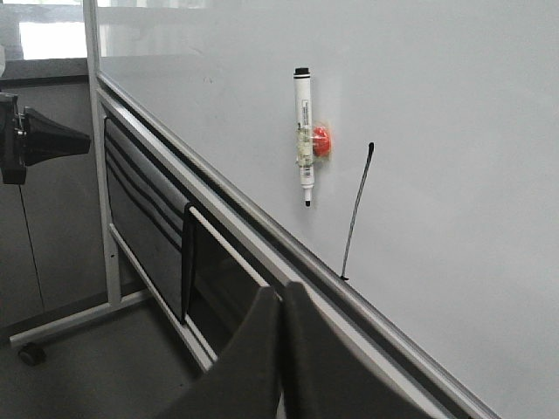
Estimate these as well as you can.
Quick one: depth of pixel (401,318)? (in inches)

Close to 15.7in.

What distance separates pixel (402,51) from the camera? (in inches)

Around 13.2in.

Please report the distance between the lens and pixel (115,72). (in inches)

That's 33.2in.

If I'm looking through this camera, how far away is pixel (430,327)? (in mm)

I'd say 375mm.

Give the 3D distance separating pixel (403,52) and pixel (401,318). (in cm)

Somewhere around 23.4cm.

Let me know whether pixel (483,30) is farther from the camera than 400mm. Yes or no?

no

